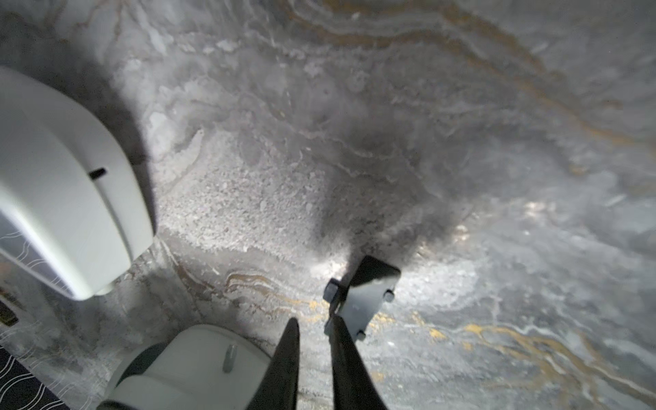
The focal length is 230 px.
Q1. Looking at this photo, is the black cover located at column 369, row 287 or pixel column 153, row 248 farther from where the picture was taken?
A1. Pixel column 153, row 248.

Q2. Now find how far pixel column 153, row 248 is from the black cover located at column 369, row 287.
A2. Approximately 13.6 centimetres.

Q3. How far apart, point to point, are pixel column 227, row 188 and pixel column 60, row 215?
A3. Approximately 5.8 centimetres.

Q4. What distance separates pixel column 227, row 188 from the camera?
A4. Approximately 10.8 centimetres.

Q5. At what distance from the camera does pixel column 110, row 39 appear?
A5. Approximately 9.6 centimetres.

Q6. Estimate the real-world distance between pixel column 380, row 219 and pixel column 110, row 39.
A6. Approximately 13.2 centimetres.

Q7. How far away from the viewer does pixel column 60, row 215 sit?
A7. Approximately 8.4 centimetres.

Q8. Quick one: depth of pixel column 380, row 219?
A8. Approximately 9.0 centimetres.

